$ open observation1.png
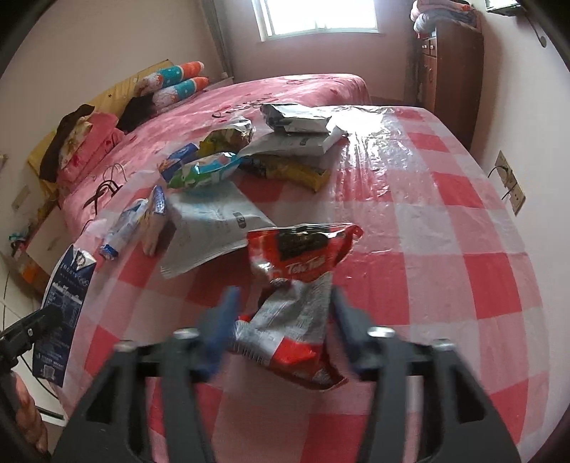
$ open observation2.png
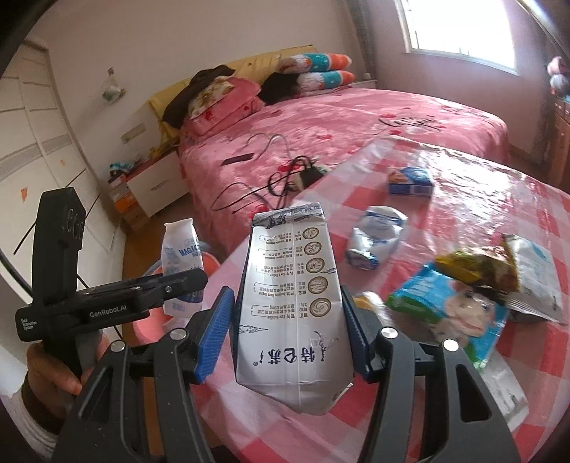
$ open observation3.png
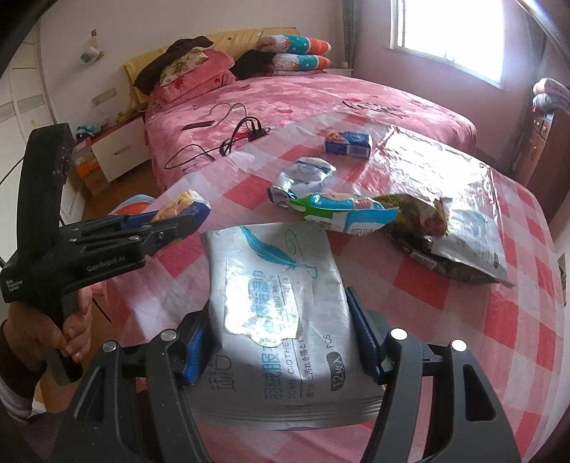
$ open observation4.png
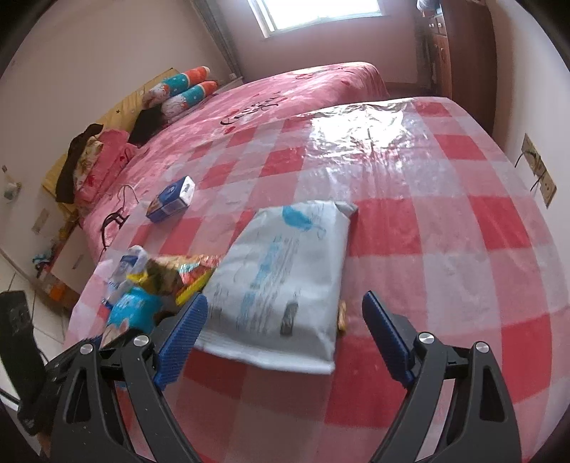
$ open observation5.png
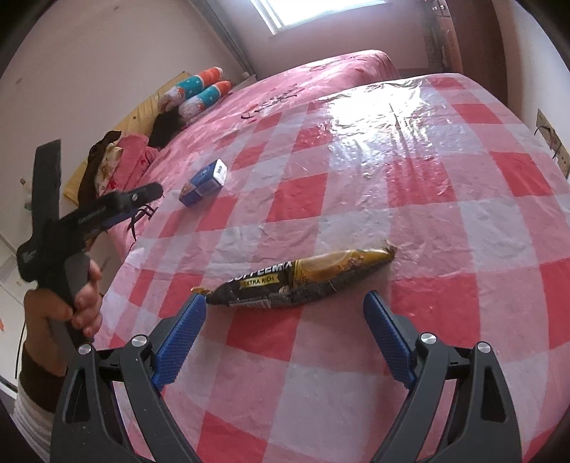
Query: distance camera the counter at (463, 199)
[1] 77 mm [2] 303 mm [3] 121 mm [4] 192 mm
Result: [3] 121 mm
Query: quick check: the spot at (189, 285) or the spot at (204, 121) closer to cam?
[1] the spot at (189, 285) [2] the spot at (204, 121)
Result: [1] the spot at (189, 285)
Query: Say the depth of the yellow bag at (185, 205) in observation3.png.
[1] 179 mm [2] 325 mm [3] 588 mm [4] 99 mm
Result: [1] 179 mm
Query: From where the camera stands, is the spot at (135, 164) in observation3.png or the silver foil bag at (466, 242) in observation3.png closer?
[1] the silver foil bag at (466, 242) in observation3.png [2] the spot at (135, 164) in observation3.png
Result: [1] the silver foil bag at (466, 242) in observation3.png
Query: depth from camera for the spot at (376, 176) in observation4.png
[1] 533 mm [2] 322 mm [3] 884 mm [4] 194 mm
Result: [4] 194 mm
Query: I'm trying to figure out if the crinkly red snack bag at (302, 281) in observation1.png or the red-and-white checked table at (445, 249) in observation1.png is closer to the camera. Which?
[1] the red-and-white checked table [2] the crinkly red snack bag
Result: [2] the crinkly red snack bag
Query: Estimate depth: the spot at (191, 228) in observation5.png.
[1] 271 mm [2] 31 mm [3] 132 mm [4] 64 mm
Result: [1] 271 mm
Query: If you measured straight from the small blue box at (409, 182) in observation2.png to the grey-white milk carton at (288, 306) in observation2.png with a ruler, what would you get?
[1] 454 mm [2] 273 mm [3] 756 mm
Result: [2] 273 mm
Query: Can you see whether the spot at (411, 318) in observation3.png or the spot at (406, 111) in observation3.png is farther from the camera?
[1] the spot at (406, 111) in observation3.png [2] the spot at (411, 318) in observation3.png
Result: [1] the spot at (406, 111) in observation3.png
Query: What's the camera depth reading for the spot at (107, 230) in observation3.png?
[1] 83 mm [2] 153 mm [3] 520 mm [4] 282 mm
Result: [2] 153 mm
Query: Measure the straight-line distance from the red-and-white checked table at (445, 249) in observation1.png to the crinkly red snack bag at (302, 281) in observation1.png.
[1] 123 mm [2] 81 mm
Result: [1] 123 mm
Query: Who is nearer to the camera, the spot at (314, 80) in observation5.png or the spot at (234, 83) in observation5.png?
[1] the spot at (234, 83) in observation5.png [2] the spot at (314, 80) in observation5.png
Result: [2] the spot at (314, 80) in observation5.png
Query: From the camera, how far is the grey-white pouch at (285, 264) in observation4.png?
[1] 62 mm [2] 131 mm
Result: [2] 131 mm
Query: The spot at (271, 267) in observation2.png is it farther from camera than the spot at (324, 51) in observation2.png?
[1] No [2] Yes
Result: [1] No
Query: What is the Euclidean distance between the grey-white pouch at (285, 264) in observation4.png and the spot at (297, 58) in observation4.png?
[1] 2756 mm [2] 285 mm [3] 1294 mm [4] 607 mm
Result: [1] 2756 mm
